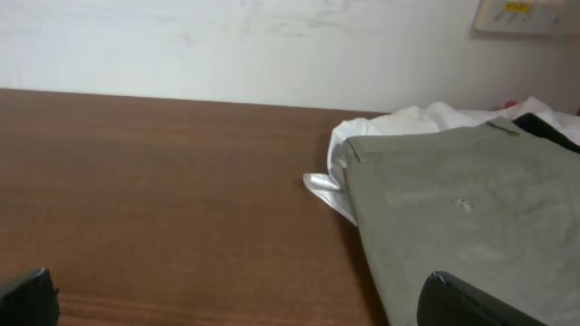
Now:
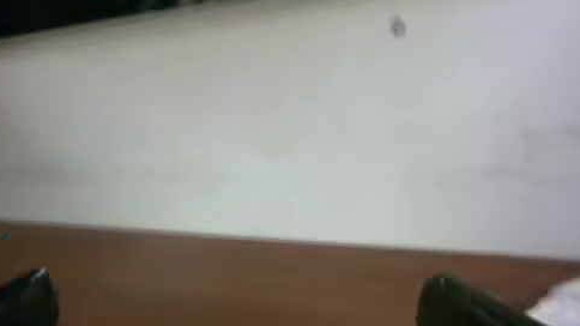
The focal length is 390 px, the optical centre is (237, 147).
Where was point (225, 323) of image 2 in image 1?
[33, 149]
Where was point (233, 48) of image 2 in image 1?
out of view
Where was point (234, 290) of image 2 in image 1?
[47, 125]
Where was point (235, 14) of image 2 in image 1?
out of view
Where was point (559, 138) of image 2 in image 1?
out of view
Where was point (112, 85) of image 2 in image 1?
out of view
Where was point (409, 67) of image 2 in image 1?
out of view
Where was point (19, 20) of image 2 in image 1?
out of view
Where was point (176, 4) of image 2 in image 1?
out of view
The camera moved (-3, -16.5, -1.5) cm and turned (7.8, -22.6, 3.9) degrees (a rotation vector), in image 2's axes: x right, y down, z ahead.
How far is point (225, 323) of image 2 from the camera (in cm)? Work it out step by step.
Same point in image 1: (33, 149)
Lens distortion: small
With the camera's turn undone = (33, 149) rotated by (-7.8, 22.6, -3.9) degrees = (204, 207)
Shift in y = 207 - 323 = -116 px
Pixels from centre = 207 - 147 = 60 px
Depth = (focal length × move down - pixels from centre × move ahead) / shift = (390 × (-16.5) - 60 × (-1.5)) / (-116) = (-6435 - (-90)) / (-116) = -6345 / (-116) = 54.7 cm
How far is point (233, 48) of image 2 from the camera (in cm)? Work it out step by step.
Same point in image 1: out of view, so can't triangulate
Depth ≈ 59.7 cm
